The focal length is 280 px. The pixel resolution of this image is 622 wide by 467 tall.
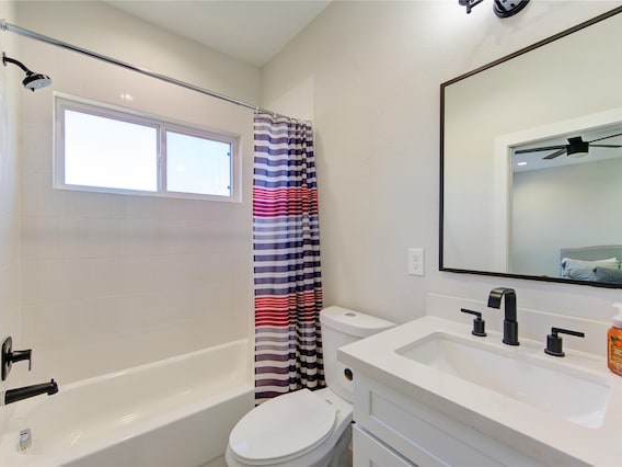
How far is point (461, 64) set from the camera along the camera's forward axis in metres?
1.13

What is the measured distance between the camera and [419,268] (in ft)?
4.15

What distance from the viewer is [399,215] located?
4.45 ft

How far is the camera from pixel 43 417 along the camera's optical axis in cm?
139

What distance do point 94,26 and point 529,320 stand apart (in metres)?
2.64

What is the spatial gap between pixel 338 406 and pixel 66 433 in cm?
146

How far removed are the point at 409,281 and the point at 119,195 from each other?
1.77 meters

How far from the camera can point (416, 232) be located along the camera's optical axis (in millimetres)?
1286

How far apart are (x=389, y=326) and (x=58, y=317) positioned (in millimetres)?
1806

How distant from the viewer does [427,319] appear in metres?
1.17

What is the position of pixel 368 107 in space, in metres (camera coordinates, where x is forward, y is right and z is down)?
(1.49, 0.31, -0.67)

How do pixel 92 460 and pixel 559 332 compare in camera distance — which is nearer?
pixel 559 332

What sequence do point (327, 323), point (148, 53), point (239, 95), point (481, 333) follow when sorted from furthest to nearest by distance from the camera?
point (239, 95), point (148, 53), point (327, 323), point (481, 333)

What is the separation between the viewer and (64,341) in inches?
61.5

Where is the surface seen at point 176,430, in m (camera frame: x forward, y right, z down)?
(1.29, -0.63, 0.92)

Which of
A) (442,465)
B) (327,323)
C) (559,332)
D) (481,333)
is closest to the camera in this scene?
(442,465)

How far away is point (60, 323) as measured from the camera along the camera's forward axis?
1.56 metres

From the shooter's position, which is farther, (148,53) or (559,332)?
(148,53)

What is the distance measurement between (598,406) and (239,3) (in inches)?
93.1

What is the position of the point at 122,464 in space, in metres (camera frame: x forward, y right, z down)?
(1.15, -0.79, 0.96)

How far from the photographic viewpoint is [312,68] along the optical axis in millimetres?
1842

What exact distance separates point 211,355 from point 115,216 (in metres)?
1.16
